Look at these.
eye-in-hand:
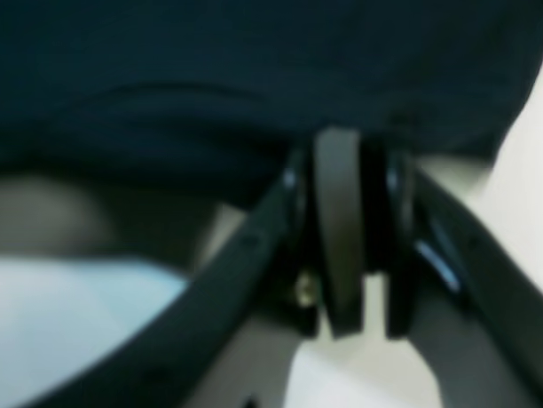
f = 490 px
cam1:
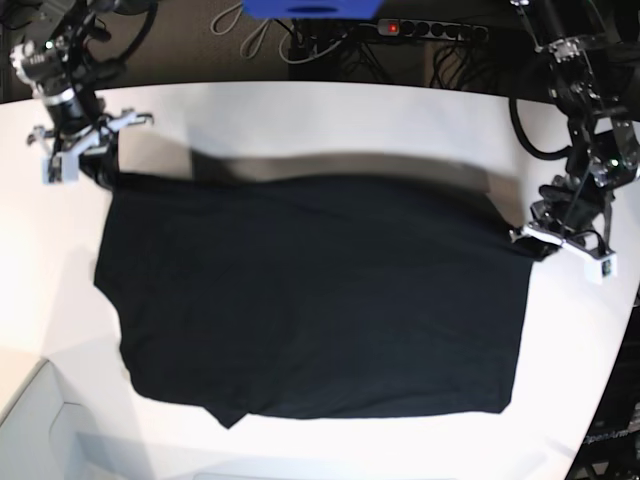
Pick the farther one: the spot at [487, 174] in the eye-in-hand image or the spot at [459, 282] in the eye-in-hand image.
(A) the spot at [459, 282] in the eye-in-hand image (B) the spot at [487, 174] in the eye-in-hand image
B
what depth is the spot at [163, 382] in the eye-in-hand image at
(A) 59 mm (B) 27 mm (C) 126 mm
A
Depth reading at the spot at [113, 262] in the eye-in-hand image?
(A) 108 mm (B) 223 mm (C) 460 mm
B
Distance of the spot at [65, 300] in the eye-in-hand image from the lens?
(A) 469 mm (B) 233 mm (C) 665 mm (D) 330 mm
B
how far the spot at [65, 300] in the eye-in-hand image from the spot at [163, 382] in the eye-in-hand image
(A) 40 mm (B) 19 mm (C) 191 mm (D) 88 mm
C
